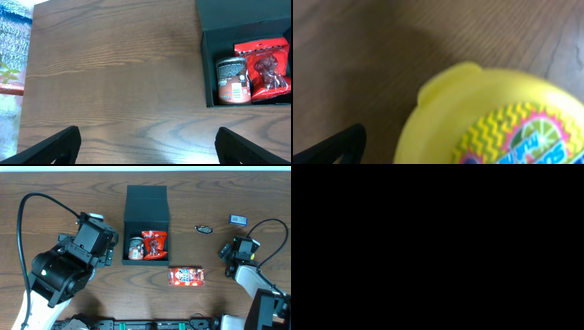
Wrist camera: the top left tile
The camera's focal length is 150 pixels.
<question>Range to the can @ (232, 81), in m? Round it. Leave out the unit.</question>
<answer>0.32</answer>
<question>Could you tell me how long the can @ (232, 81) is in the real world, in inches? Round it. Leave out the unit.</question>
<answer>4</answer>
